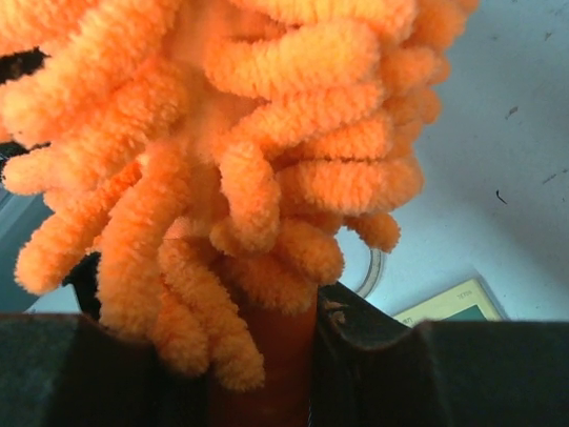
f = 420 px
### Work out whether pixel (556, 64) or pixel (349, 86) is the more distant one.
pixel (556, 64)

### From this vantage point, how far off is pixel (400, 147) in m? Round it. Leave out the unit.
0.08

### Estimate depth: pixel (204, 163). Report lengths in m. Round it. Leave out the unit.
0.07

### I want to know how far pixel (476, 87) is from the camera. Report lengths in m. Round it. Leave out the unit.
0.33

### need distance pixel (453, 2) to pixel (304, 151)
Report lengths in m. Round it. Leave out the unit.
0.04

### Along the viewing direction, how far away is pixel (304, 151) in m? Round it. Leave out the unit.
0.07

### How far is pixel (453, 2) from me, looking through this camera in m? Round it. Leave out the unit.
0.08

